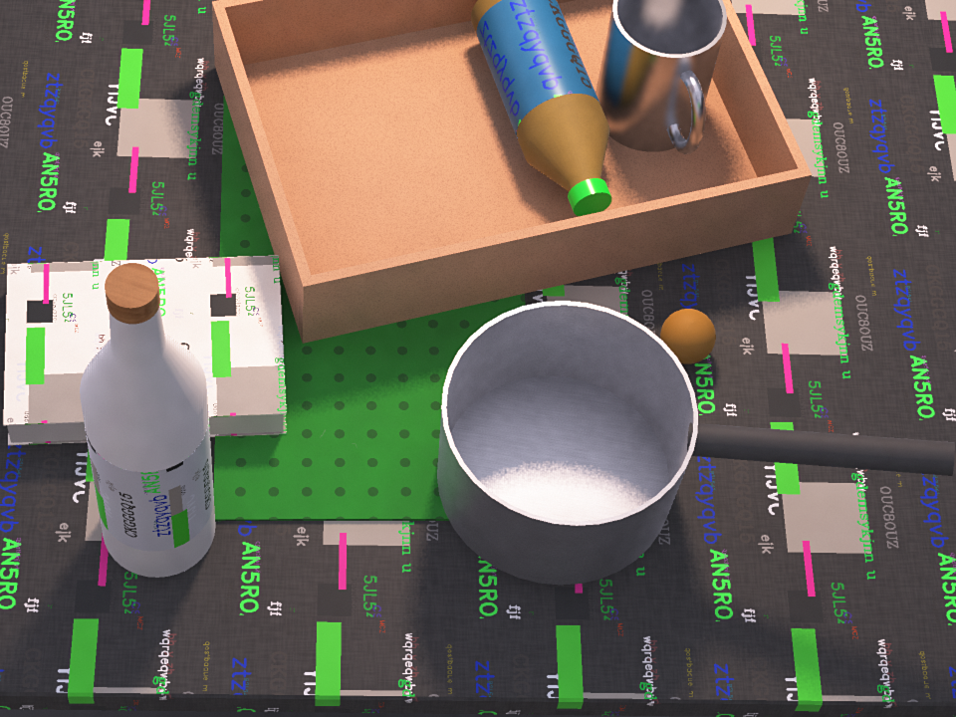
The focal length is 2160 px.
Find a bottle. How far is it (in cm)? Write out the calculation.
Location: (547, 96)
Edges: (509, 118), (591, 85)
Apparent span = √((591 − 509)² + (118 − 85)²) = 88 px
Real span ≈ 6.6 cm
Distance = focal length × real span ÷ apparent span = 2160 × 6.6 ÷ 88 = 162.0 cm
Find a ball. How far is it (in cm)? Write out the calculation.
Location: (688, 335)
Edges: (672, 314), (706, 354)
Apparent span = √((706 − 672)² + (354 − 314)²) = 52 px
Real span ≈ 3.8 cm
Distance = focal length × real span ÷ apparent span = 2160 × 3.8 ÷ 52 = 157.8 cm
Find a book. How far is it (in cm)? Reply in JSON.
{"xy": [194, 313], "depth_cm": 151.8}
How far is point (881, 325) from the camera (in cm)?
159.6
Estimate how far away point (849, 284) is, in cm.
161.2
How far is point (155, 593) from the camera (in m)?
1.442
